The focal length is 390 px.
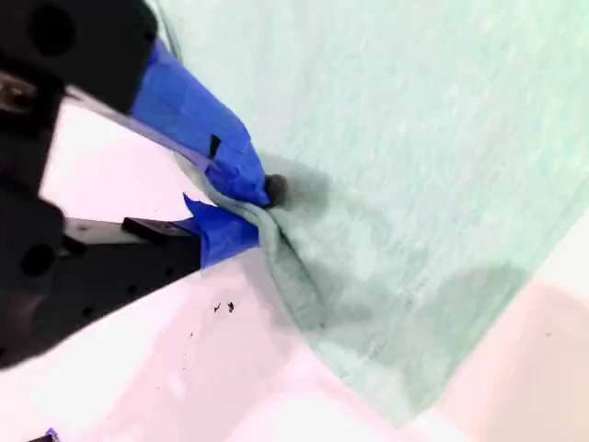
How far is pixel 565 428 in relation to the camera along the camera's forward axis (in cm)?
10.7

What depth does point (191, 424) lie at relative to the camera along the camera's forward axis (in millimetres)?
193

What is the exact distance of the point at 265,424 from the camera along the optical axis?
0.166 m

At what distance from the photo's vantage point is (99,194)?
233mm
